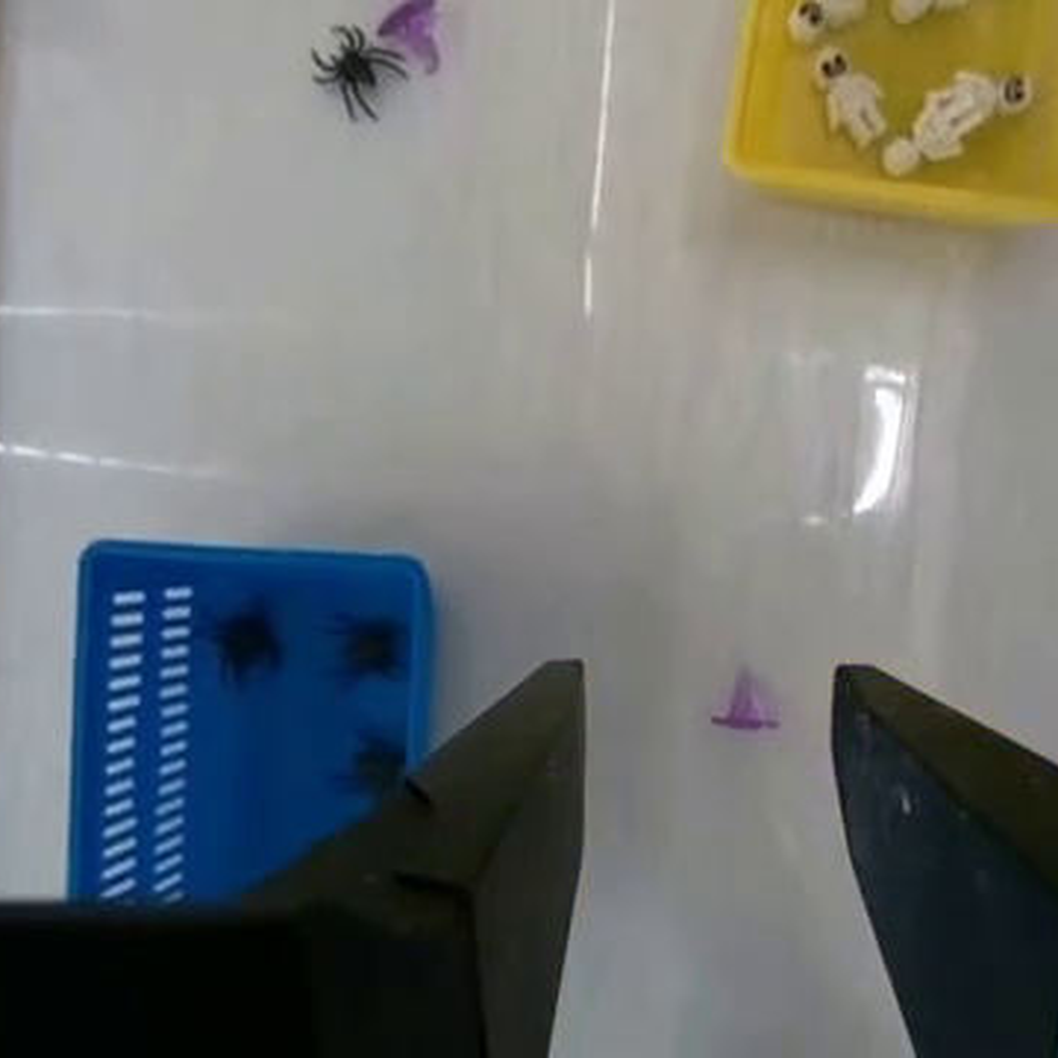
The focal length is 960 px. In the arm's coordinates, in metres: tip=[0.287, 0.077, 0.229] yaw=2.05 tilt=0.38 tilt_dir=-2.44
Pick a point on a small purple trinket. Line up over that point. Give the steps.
Small purple trinket: at (747, 706)
Where the gripper would land: (714, 606)
Error right in the image ~ 0.012 m
Error up in the image ~ -0.036 m
Image right, in the arm's axes = (cos(yaw), sin(yaw)) = (cos(2.05), sin(2.05)) = (-0.461, 0.887)
Image up, in the arm's axes = (-sin(yaw), cos(yaw)) = (-0.887, -0.461)
Move = error right * image right + error up * image up = 0.012 * (-0.461, 0.887) + (-0.036) * (-0.887, -0.461) = (0.026, 0.027) m
Target = tip + move = (0.287, 0.077) + (0.026, 0.027) = (0.313, 0.104) m
Length of the move = sqrt(0.026**2 + 0.027**2) = 0.037 m
Already lined up (within 0.02 m)? 0.037 >= 0.02, so no
